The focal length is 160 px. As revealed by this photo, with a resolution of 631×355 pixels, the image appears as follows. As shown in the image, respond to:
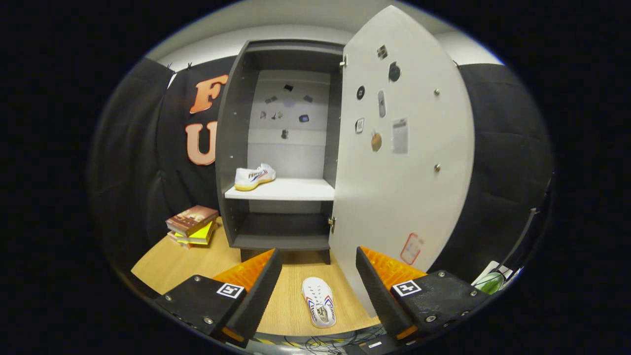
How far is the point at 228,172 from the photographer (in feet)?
1.071

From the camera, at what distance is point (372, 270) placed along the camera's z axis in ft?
0.302

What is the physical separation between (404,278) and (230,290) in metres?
0.104

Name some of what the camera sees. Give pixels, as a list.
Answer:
- wooden floor [291,296]
- cabinet [284,147]
- white shelf [291,190]

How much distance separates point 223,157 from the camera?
29.6 centimetres

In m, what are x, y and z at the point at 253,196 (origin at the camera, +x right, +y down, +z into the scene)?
(-0.144, 0.032, 0.327)

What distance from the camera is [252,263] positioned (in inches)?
4.12

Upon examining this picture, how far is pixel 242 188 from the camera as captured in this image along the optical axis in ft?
1.113

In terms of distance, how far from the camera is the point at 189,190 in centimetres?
61.8

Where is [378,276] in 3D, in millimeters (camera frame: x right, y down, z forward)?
(38, 68, 83)

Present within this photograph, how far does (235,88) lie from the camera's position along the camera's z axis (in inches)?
10.58

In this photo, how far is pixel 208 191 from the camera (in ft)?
2.109
